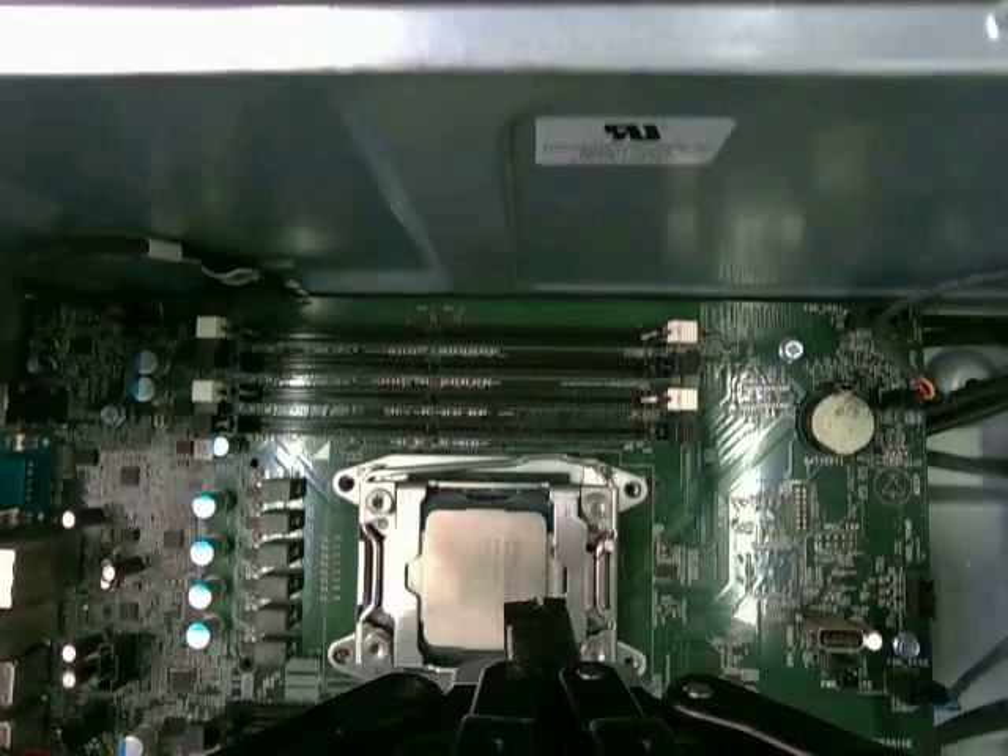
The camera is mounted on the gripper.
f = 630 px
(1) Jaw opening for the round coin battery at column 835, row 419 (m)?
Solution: around 0.024 m
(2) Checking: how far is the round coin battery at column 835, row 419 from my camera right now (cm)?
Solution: around 19.8 cm
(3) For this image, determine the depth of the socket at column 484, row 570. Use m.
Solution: around 0.196 m
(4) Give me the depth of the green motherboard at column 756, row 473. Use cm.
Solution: around 20.3 cm
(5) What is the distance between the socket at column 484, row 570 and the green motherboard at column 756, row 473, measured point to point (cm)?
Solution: around 9.4 cm
